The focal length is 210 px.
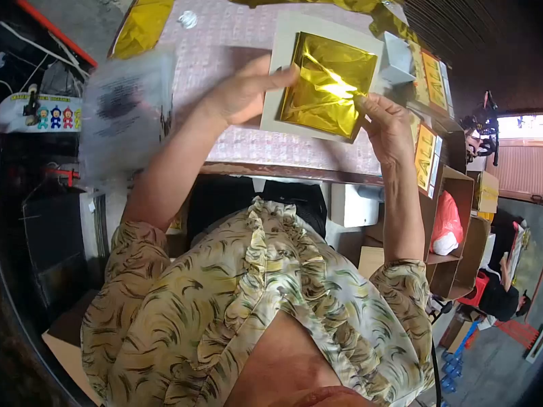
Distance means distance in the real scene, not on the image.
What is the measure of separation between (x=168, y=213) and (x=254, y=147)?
0.196m

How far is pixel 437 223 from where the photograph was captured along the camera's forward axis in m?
0.803

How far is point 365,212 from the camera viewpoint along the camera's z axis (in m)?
1.062

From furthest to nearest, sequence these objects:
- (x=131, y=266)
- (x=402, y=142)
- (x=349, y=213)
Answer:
(x=349, y=213), (x=402, y=142), (x=131, y=266)

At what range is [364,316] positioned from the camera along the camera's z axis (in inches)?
8.02

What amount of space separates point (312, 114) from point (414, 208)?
0.226 metres

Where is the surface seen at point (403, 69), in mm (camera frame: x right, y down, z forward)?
(313, -312, 343)

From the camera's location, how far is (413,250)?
32.0cm

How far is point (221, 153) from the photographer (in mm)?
370

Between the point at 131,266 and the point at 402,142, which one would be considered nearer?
the point at 131,266

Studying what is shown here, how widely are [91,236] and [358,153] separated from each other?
1.247 metres

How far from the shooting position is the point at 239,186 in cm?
59.4

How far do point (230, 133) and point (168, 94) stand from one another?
0.151 metres

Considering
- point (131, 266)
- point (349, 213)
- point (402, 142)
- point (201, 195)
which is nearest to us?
point (131, 266)

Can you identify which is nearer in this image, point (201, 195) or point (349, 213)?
point (201, 195)

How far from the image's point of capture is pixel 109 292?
0.525 ft

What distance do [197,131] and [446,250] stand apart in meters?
1.207

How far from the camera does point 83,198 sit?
0.773 metres

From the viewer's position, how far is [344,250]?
46.43 inches

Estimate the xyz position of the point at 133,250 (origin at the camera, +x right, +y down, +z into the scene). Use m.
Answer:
(-0.176, 0.061, 0.222)

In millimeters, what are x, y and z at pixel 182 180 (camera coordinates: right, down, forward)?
(-129, -34, 282)

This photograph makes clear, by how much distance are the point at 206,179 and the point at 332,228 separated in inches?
34.02
